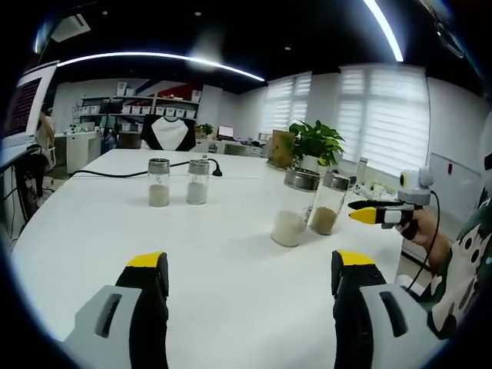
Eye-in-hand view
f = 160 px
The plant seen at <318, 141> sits 87.1 centimeters from the camera.
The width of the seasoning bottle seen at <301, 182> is 4.6 centimeters.
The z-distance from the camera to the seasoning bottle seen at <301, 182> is 22.0 centimeters.
